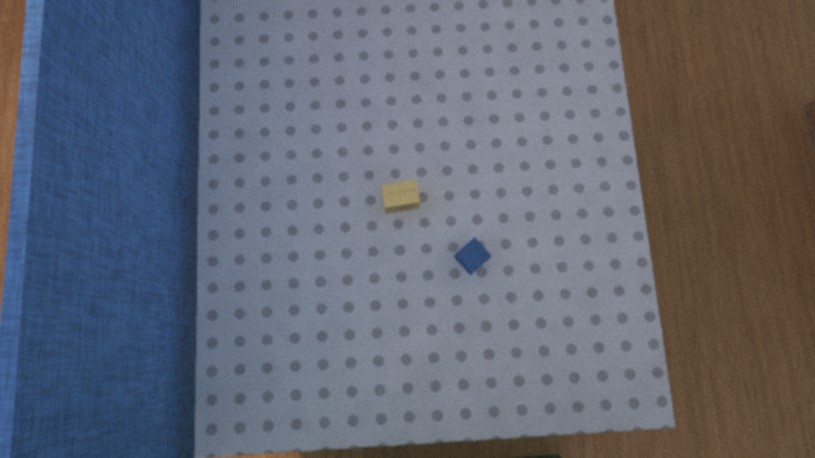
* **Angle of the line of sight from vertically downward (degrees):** 11°
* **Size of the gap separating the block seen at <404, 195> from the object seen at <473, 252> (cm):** 11 centimetres
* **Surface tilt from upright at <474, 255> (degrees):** 90°
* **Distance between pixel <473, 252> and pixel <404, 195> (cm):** 15 centimetres
